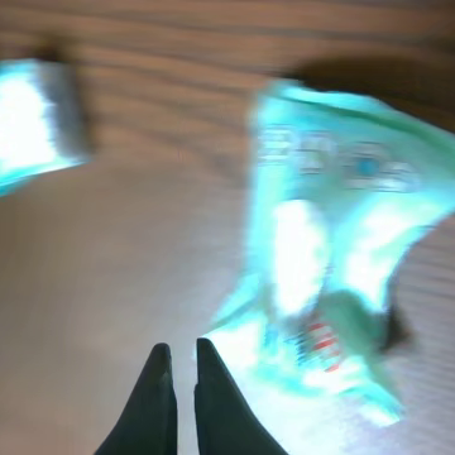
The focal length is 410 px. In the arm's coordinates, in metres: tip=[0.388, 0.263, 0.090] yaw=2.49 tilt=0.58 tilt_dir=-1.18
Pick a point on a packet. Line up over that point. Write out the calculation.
Packet: at (343, 240)
Where the gripper would land: (258, 299)
Gap right in the picture ≈ 0.027 m
Gap up in the picture ≈ 0.023 m
Picture right, in the arm's axes = (cos(yaw), sin(yaw)) = (cos(2.49), sin(2.49)) = (-0.795, 0.606)
Picture up, in the arm's axes = (-sin(yaw), cos(yaw)) = (-0.606, -0.795)
Move = gap right × picture right + gap up × picture up = 0.027 × (-0.795, 0.606) + 0.023 × (-0.606, -0.795) = (-0.035, -0.002) m
Goal = tip + move = (0.388, 0.263) + (-0.035, -0.002) = (0.353, 0.261) m
Distance to move = √((-0.035)² + (-0.002)²) = 0.035 m
Lined up before the move (within 0.02 m)? 0.035 ≥ 0.02, so no
